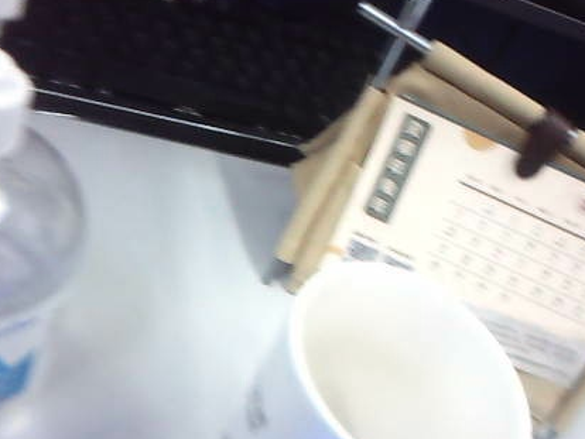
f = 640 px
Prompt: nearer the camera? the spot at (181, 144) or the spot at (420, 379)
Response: The spot at (420, 379).

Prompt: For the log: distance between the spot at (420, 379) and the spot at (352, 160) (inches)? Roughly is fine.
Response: 6 inches.

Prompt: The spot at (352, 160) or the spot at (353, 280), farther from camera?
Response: The spot at (352, 160).

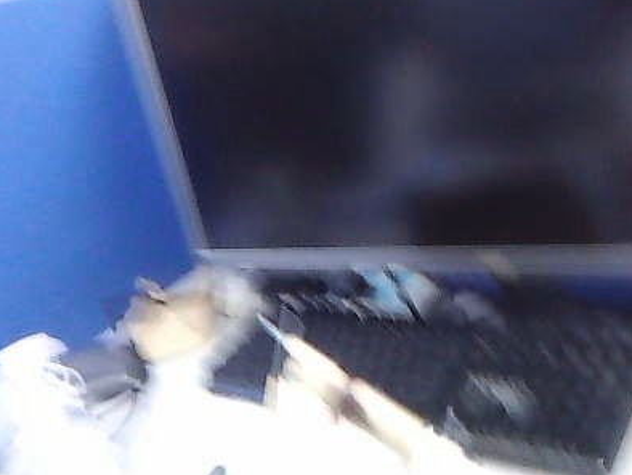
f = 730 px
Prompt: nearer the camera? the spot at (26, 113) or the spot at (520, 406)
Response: The spot at (520, 406).

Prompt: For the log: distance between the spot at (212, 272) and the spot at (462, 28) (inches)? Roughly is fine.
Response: 25 inches.

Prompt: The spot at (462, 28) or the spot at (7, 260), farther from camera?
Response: The spot at (7, 260).

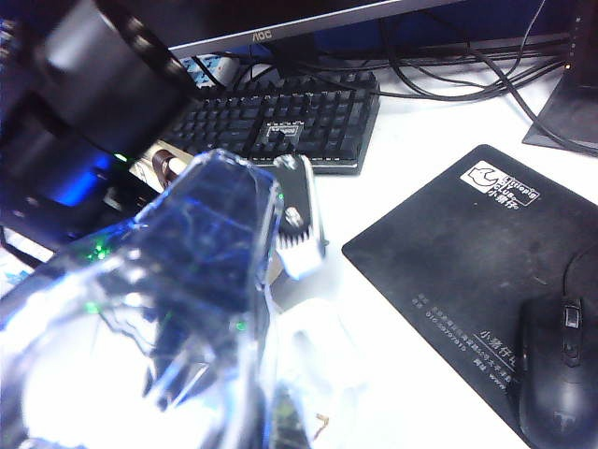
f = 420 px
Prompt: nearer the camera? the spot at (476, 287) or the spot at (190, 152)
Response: The spot at (476, 287).

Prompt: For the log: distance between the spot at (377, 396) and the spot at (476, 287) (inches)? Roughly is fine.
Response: 5 inches.

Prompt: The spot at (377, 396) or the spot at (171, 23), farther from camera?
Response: The spot at (171, 23).

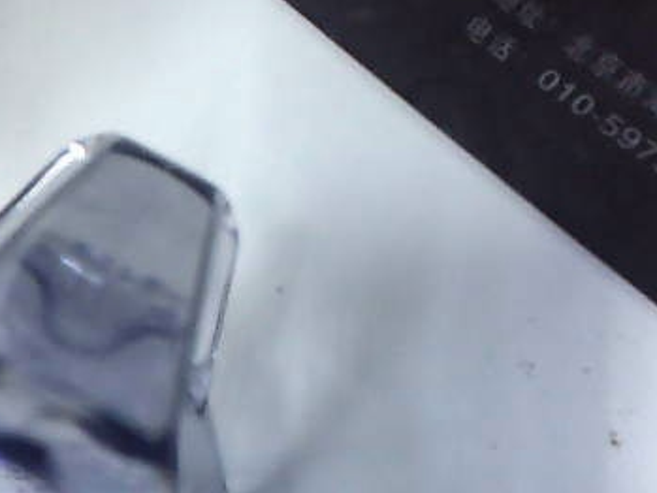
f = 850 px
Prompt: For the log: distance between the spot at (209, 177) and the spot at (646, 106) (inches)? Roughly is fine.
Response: 3 inches.

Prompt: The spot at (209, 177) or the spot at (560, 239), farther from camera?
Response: The spot at (209, 177).

